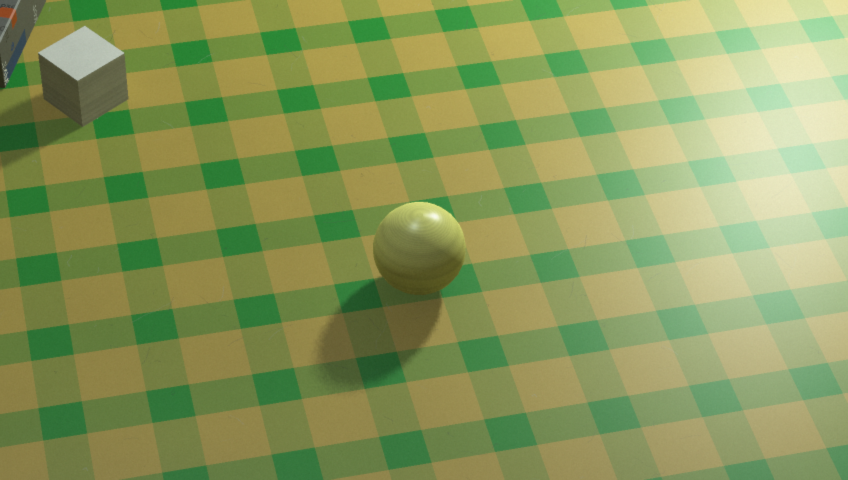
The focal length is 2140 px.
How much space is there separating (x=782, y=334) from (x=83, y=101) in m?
0.34

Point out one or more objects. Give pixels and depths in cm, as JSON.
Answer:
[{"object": "block", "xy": [83, 76], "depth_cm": 98.0}]

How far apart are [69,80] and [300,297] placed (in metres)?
0.16

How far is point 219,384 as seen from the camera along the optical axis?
886mm

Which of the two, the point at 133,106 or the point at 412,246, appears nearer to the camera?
the point at 412,246

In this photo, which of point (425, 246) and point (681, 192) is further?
point (681, 192)

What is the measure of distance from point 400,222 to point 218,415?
4.42 inches

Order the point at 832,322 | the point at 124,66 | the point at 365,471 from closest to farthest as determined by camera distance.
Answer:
the point at 365,471 → the point at 832,322 → the point at 124,66

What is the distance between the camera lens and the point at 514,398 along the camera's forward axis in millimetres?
886

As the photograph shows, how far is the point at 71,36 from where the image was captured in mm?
1000

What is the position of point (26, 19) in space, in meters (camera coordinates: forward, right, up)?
(1.034, -0.192, 0.106)

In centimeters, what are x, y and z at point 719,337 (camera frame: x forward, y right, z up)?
(91.4, 12.6, -4.2)

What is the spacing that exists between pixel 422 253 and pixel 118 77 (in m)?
0.19

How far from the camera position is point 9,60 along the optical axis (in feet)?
3.33

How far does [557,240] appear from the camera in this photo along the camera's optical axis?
95.3 cm

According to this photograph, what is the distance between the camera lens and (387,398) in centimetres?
88.4

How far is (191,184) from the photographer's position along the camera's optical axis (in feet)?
3.19

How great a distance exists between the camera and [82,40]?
1.00 meters
